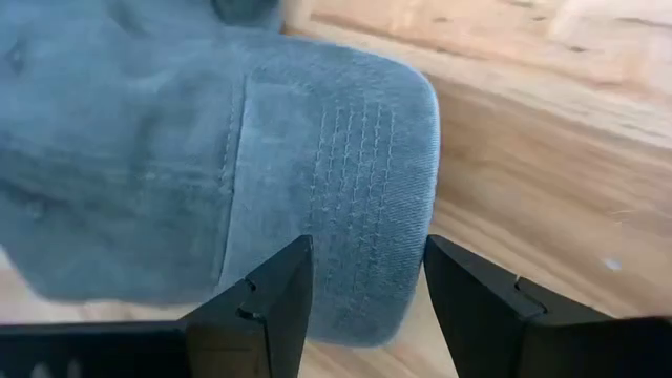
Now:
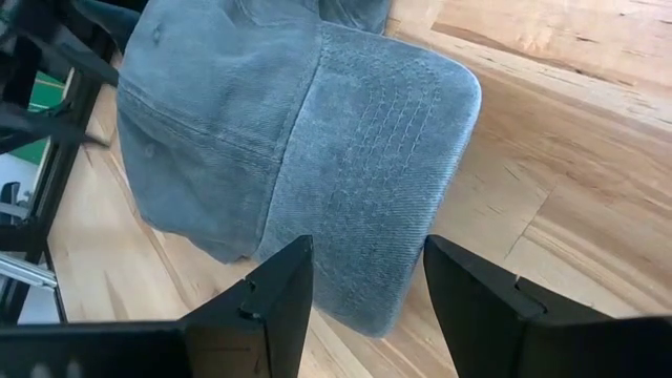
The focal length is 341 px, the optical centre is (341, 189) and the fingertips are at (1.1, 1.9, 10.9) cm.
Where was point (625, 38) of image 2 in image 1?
[474, 16]
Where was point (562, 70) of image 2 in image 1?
[427, 49]
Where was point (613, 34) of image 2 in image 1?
[464, 13]
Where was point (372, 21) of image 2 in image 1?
[268, 20]
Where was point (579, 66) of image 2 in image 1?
[440, 44]
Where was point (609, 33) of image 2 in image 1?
[461, 12]
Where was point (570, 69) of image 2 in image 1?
[434, 48]
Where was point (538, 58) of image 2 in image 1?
[406, 39]
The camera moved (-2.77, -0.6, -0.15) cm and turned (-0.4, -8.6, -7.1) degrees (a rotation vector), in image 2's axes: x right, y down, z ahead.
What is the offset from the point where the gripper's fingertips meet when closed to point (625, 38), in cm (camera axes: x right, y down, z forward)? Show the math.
Match in image 1: (474, 16)
Lens distortion: small
Corrected for the turn = (474, 16) rotated by (0.4, 8.6, 7.1) degrees = (561, 22)
Disparity in x = 561 - 625 = -64 px
Pixels from centre = 561 - 341 = 220 px
Depth = (focal length * move right - pixels from centre * move ahead) / disparity = (341 * (-2.77) - 220 * (-0.15)) / (-64) = (-944.57 - (-33)) / (-64) = -911.57 / (-64) = 14.2 cm
Right of the camera ~ 12.0 cm
Down from the camera ~ -6.4 cm
Offset = (right, down, depth) - fingertips = (12.0, -6.4, 14.2) - (1.1, 1.9, 10.9) = (10.9, -8.3, 3.3) cm
Would closing now pinch that exact spot? no
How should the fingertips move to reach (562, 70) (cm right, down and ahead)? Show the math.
Match in image 1: (427, 49)
Lens distortion: small
Corrected for the turn = (427, 49) rotated by (0.4, 8.6, 7.1) degrees = (502, 54)
Disparity in x = 502 - 562 = -60 px
Pixels from centre = 502 - 341 = 161 px
Depth = (focal length * move right - pixels from centre * move ahead) / disparity = (341 * (-2.77) - 161 * (-0.15)) / (-60) = (-944.57 - (-24.15)) / (-60) = -920.42 / (-60) = 15.3 cm
Right of the camera = (x - centre x) * depth / focal length = (562 - 341) * 15.3 / 341 = 9.9 cm
Down from the camera = (y - centre y) * depth / focal length = (70 - 189) * 15.3 / 341 = -5.3 cm
Offset = (right, down, depth) - fingertips = (9.9, -5.3, 15.3) - (1.1, 1.9, 10.9) = (8.8, -7.2, 4.4) cm
Would closing now pinch that exact spot? no
